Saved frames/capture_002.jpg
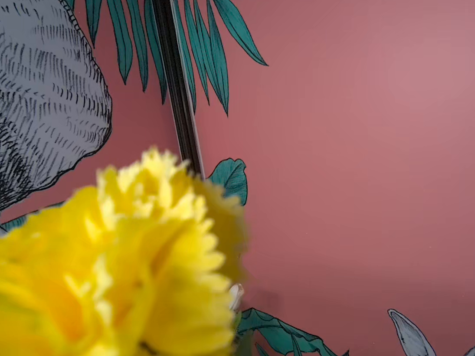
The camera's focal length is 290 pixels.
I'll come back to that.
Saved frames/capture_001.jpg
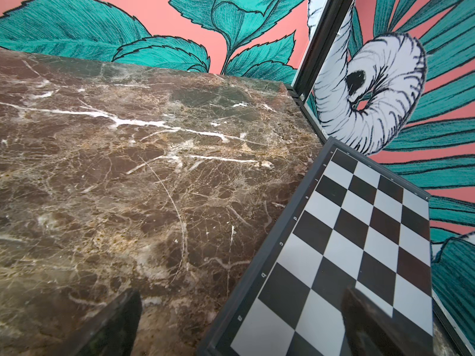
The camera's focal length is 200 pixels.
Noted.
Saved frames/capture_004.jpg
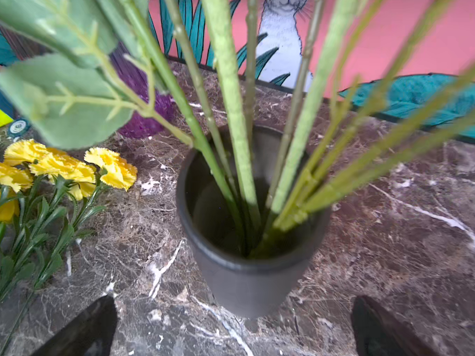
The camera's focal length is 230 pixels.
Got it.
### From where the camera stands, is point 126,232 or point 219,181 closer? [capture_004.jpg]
Point 219,181

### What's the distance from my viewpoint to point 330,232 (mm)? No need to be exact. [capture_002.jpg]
515 millimeters

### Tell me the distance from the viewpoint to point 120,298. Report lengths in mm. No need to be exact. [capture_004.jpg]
281 millimeters

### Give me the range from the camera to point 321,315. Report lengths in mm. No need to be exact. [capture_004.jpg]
270 millimeters

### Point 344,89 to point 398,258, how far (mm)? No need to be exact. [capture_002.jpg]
262 millimeters

